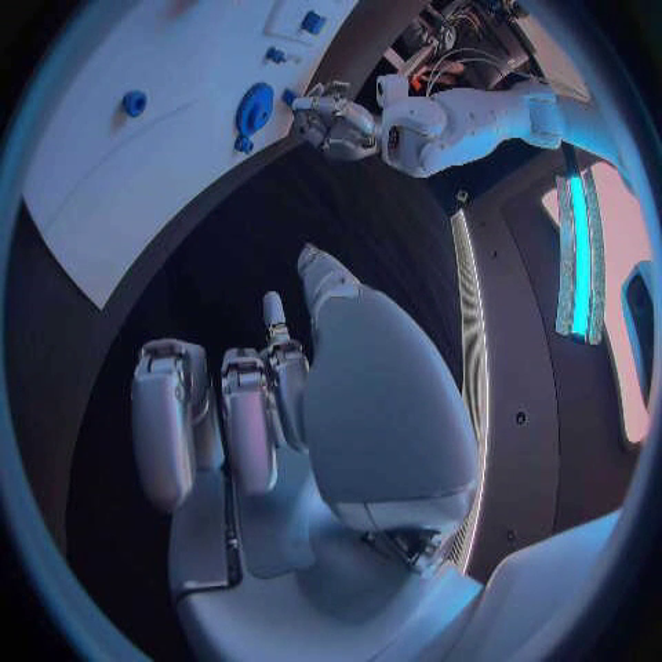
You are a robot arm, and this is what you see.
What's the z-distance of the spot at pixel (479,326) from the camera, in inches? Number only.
52.0
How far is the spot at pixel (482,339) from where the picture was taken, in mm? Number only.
1252
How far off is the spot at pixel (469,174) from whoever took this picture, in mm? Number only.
1851
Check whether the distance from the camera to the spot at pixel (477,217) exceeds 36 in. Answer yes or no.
yes
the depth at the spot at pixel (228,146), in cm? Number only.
17.6
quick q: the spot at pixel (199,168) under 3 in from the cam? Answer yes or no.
no
